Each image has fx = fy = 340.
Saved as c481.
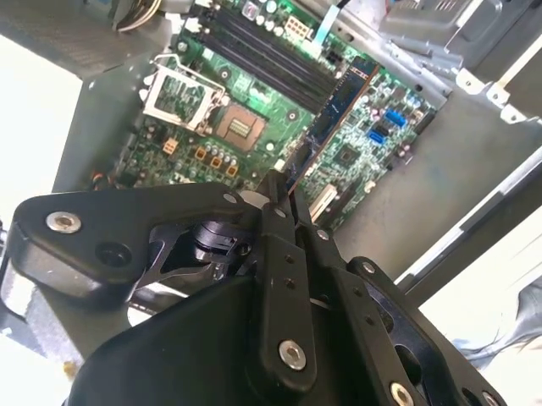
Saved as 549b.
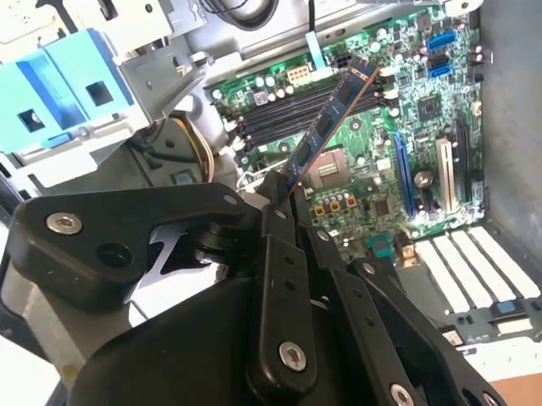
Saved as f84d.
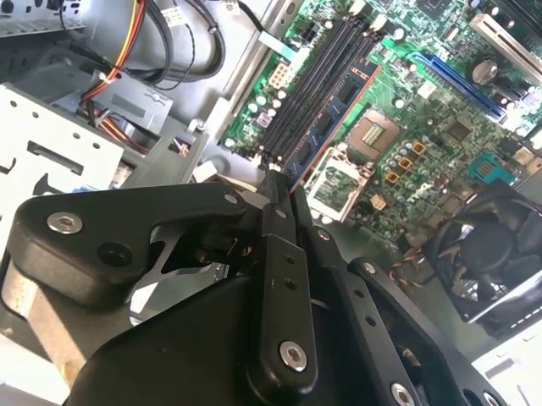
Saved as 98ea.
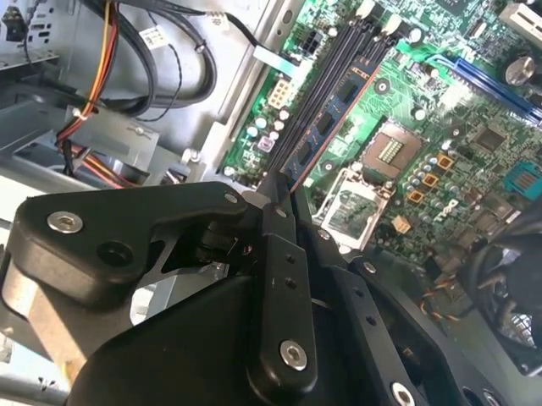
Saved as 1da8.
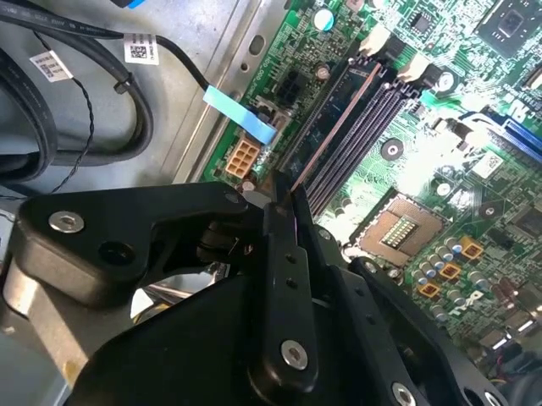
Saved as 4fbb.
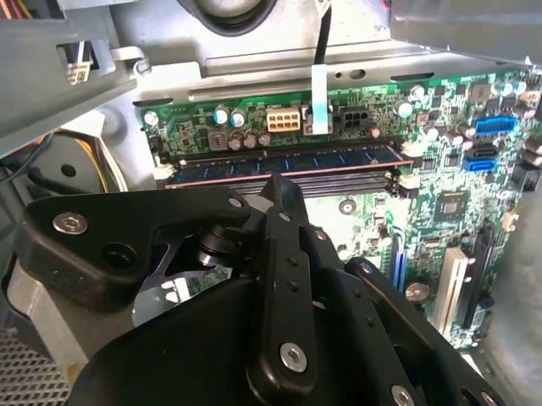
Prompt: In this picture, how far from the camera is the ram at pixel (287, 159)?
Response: 7.6 inches

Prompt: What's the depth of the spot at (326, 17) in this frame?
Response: 6.8 inches

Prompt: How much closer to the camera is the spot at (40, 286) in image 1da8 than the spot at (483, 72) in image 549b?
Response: 9.2 inches

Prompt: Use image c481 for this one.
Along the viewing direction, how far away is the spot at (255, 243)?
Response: 4.2 inches

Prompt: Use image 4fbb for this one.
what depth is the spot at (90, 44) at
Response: 7.2 inches

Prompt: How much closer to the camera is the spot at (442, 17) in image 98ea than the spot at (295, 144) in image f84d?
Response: 3.5 inches

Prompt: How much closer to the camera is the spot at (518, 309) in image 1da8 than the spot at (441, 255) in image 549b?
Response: 5.7 inches

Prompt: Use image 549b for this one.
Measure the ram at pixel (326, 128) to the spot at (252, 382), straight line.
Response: 4.3 inches

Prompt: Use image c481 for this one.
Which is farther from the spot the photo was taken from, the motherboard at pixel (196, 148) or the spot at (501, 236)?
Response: the motherboard at pixel (196, 148)

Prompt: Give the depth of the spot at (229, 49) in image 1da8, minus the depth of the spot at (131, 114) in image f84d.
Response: -4.1 inches

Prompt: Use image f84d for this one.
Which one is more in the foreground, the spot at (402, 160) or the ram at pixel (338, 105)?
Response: the ram at pixel (338, 105)

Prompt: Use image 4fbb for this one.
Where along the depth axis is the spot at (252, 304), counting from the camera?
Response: 3.2 inches

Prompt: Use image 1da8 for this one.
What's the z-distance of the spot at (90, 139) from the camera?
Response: 6.2 inches

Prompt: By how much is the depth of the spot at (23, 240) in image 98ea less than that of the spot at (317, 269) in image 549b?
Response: 1.5 inches

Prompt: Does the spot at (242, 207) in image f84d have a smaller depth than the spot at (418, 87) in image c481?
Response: yes

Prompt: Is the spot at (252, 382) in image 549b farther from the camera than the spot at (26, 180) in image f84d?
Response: no

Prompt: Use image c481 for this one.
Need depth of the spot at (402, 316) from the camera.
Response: 3.9 inches

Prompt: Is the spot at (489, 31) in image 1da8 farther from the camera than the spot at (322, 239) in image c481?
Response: yes

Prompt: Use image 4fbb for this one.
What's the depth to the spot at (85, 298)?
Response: 2.5 inches

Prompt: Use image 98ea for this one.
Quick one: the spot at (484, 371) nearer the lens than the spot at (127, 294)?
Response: no

